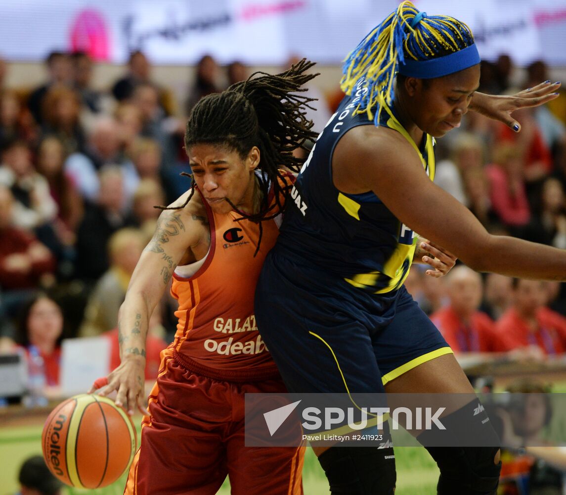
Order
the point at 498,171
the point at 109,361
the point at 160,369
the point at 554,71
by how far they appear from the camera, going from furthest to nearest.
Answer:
the point at 554,71 > the point at 498,171 > the point at 109,361 > the point at 160,369

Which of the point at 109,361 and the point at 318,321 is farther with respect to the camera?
the point at 109,361

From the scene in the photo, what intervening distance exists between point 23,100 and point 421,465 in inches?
320

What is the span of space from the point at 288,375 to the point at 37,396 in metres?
3.84

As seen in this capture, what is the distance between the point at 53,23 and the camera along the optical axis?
1697 centimetres

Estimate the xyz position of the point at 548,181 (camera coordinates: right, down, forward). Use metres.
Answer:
(2.87, -0.71, 18.05)

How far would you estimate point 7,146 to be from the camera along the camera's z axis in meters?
13.7

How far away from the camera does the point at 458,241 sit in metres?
5.05

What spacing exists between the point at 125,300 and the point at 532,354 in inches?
270

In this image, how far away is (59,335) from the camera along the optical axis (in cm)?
1145

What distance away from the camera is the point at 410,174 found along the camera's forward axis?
16.7 ft

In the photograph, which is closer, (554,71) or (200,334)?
(200,334)

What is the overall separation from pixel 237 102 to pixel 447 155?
40.6 feet

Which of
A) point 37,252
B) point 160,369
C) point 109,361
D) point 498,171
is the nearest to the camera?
point 160,369

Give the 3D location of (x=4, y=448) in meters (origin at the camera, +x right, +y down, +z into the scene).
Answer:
(-1.50, 1.08, 8.98)

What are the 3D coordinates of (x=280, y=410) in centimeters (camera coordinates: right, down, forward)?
(-1, 61, 629)

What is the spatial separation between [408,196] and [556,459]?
4.51m

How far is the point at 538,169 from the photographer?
18828 mm

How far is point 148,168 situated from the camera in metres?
14.9

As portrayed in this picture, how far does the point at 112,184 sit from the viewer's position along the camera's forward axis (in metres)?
13.9

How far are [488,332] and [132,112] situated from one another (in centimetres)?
422

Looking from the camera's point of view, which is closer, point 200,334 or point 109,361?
point 200,334

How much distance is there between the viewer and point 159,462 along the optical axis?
6.13m
